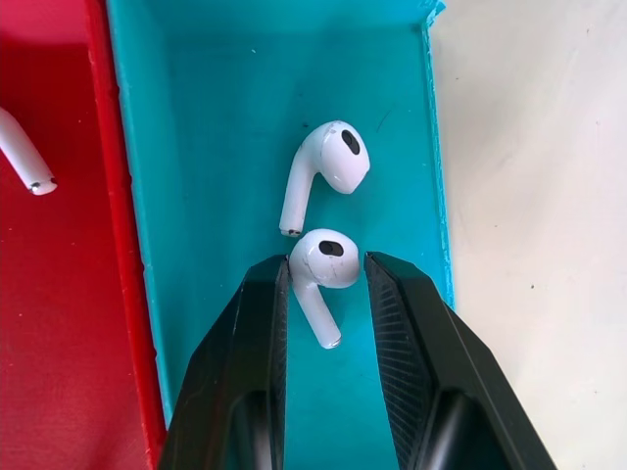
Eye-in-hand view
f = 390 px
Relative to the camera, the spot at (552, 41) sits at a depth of 12.7 centimetres.
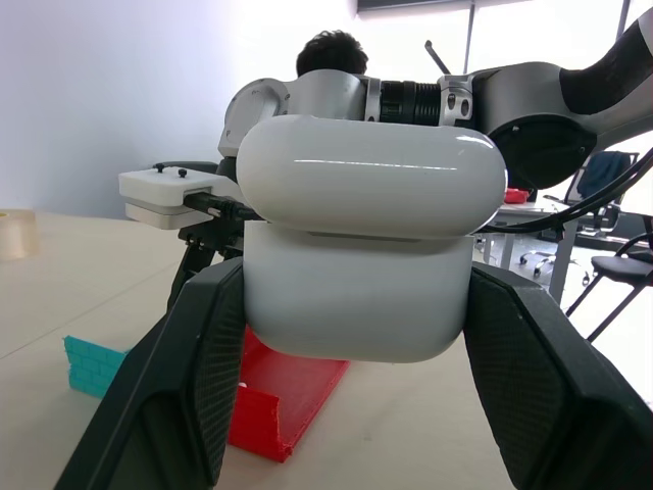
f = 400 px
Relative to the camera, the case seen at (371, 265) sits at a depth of 8.4 centimetres.
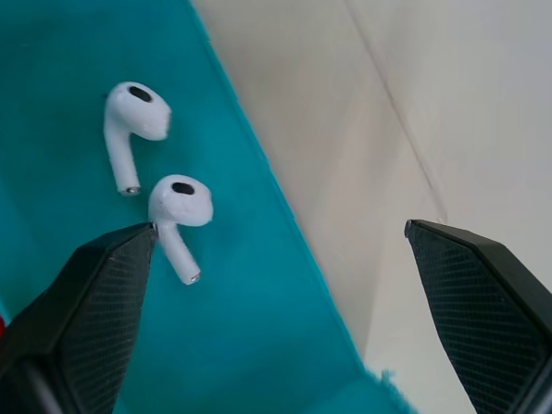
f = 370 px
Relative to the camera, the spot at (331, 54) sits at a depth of 19.1 centimetres.
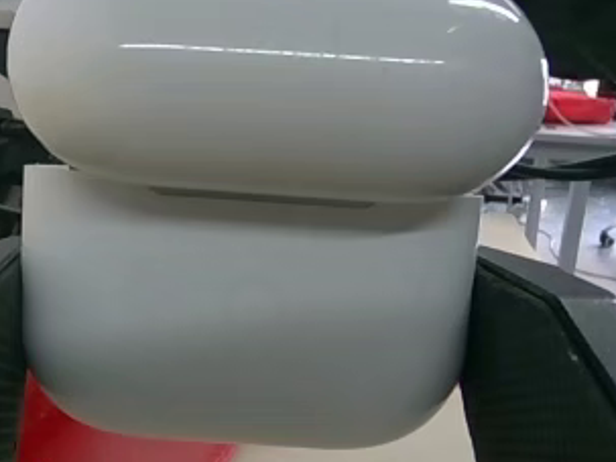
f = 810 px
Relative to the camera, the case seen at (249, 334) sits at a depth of 8.5 centimetres.
